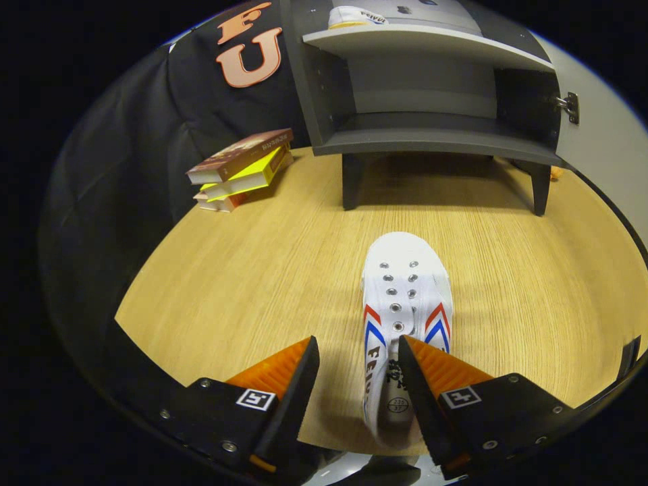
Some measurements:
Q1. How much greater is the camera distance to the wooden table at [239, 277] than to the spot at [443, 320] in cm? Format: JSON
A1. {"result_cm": 13.3}

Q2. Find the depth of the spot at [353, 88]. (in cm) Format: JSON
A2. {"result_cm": 34.3}

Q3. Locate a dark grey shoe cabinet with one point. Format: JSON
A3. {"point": [435, 142]}

